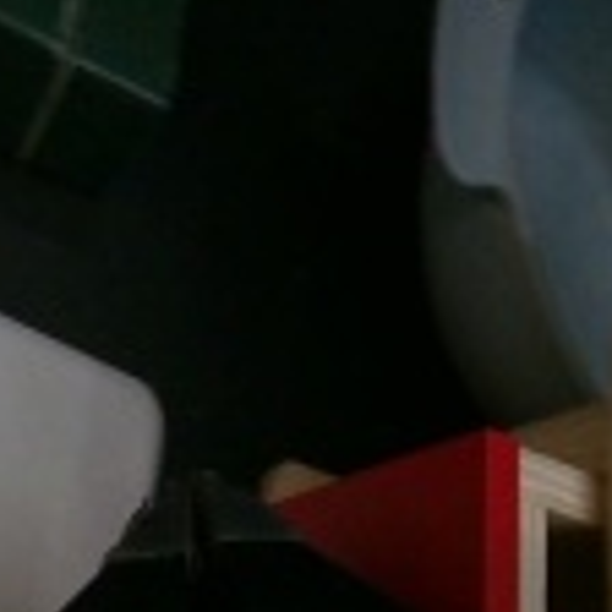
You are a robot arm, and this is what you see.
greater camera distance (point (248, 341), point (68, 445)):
point (248, 341)
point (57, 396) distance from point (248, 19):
9.5 centimeters
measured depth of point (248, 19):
23.2 centimeters
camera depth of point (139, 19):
17.2 centimeters
